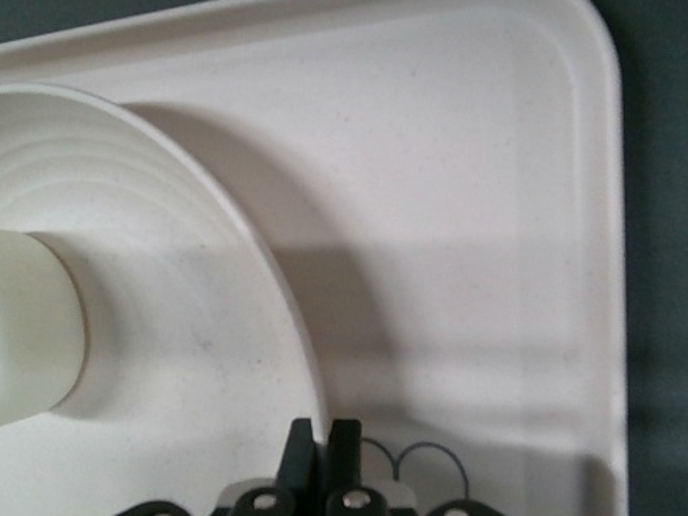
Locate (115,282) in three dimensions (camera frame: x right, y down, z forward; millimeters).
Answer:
(-69, 7, 185)

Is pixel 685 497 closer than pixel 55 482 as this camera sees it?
Yes

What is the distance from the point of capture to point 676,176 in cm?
13.8

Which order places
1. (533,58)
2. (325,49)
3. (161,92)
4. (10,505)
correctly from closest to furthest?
1. (533,58)
2. (325,49)
3. (161,92)
4. (10,505)

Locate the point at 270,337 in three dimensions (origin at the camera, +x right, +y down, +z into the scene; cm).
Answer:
(-2.0, 2.2, 16.8)

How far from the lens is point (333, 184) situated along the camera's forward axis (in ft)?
0.54

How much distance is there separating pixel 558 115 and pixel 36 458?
7.61 inches

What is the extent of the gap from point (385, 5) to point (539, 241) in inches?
2.79

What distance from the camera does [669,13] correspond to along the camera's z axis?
0.444ft

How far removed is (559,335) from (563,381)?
11 mm

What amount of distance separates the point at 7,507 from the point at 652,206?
22.3 cm

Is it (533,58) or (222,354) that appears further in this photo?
(222,354)

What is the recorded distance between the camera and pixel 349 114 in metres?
0.16

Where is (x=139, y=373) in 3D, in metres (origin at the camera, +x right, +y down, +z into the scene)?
(-0.062, 0.035, 0.186)

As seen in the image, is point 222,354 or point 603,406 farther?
point 222,354

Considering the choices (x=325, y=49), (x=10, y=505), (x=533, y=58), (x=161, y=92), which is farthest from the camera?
(x=10, y=505)

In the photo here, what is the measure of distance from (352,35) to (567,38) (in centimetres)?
5.4

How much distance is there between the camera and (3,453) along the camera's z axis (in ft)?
0.68

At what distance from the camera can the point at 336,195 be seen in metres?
0.16

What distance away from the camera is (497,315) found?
151 millimetres

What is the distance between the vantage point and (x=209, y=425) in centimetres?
17.8

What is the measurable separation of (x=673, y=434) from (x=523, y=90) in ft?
0.29

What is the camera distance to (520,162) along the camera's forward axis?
5.71 inches
